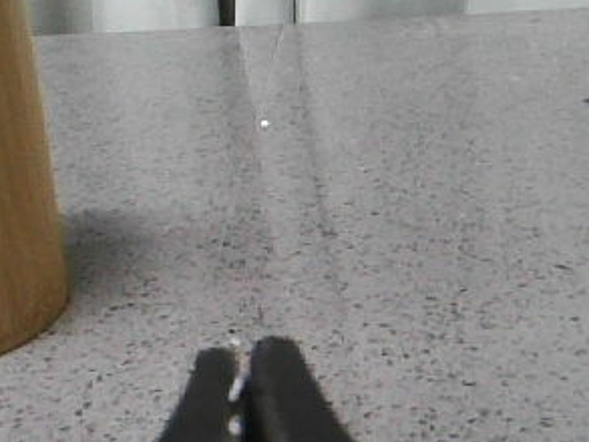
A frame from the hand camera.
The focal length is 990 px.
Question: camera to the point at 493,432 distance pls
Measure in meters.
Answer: 0.269

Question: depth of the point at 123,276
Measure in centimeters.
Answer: 35.7

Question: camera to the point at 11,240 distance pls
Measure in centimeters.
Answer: 30.5

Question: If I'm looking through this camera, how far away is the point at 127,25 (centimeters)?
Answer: 69.5

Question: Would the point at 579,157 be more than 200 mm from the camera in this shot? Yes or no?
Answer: yes

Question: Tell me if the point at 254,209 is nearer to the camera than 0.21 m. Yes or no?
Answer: no

